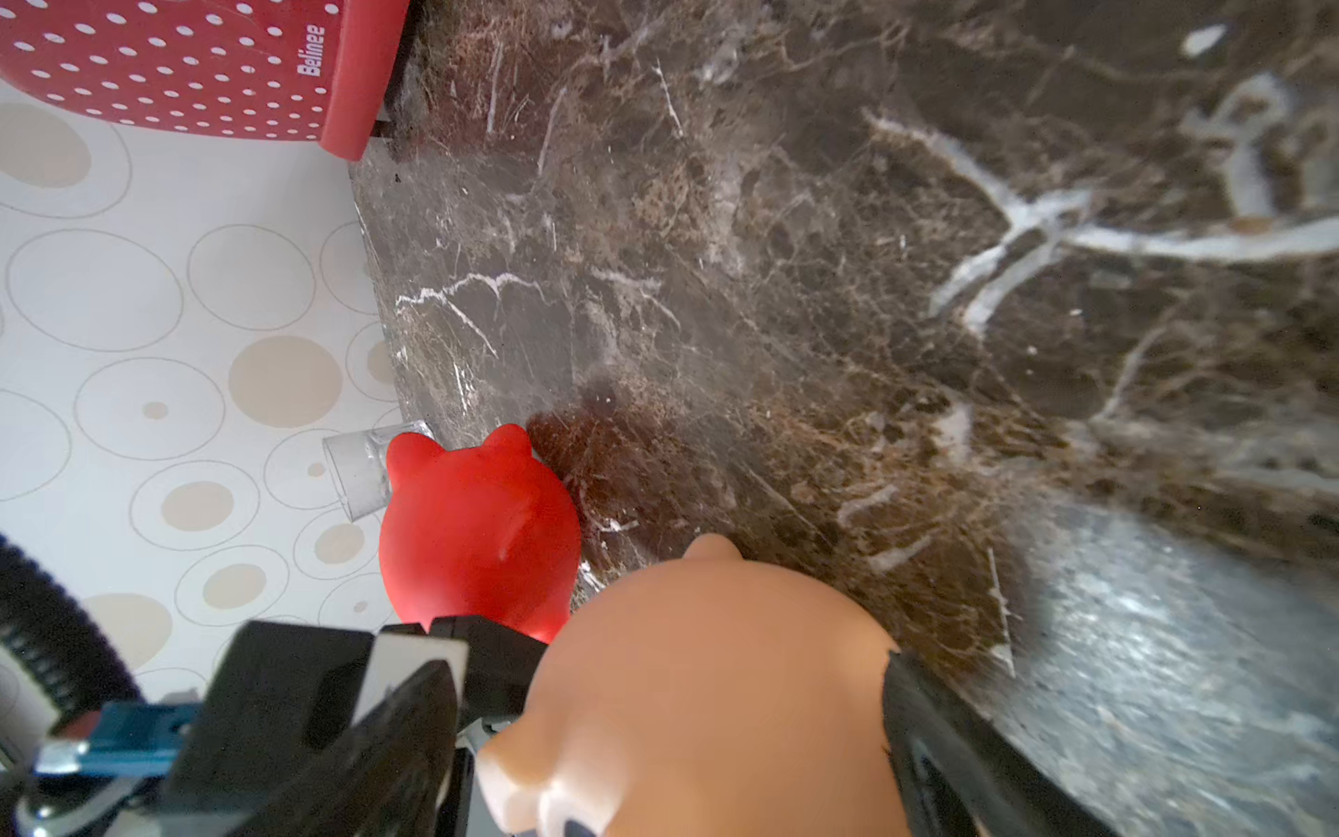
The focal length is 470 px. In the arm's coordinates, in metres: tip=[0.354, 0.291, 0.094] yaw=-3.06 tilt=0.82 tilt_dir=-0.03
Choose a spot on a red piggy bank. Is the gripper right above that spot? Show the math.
Red piggy bank: at (481, 530)
Spot straight below the gripper: (862, 518)
Error right in the image ≈ -0.155 m
Error up in the image ≈ -0.054 m
Image right, in the arm's axes = (cos(yaw), sin(yaw)) = (cos(-3.06), sin(-3.06)) = (-0.997, -0.082)
Image up, in the arm's axes = (-sin(yaw), cos(yaw)) = (0.082, -0.997)
Move = error right × image right + error up × image up = -0.155 × (-0.997, -0.082) + (-0.054) × (0.082, -0.997) = (0.150, 0.067) m
New position = tip + move = (0.354, 0.291) + (0.150, 0.067) = (0.504, 0.358) m
Length of the move = √(0.150² + 0.067²) = 0.164 m
Lined up (within 0.02 m)? 0.164 ≥ 0.02, so no
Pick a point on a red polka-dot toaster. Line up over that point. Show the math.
Red polka-dot toaster: at (262, 68)
Spot straight below the gripper: (862, 518)
Error right in the image ≈ -0.347 m
Error up in the image ≈ 0.155 m
Image right, in the arm's axes = (cos(yaw), sin(yaw)) = (cos(-3.06), sin(-3.06)) = (-0.997, -0.082)
Image up, in the arm's axes = (-sin(yaw), cos(yaw)) = (0.082, -0.997)
Move = error right × image right + error up × image up = -0.347 × (-0.997, -0.082) + 0.155 × (0.082, -0.997) = (0.359, -0.126) m
New position = tip + move = (0.354, 0.291) + (0.359, -0.126) = (0.713, 0.165) m
Length of the move = √(0.359² + (-0.126)²) = 0.380 m
Lined up already (within 0.02 m)? 0.380 ≥ 0.02, so no
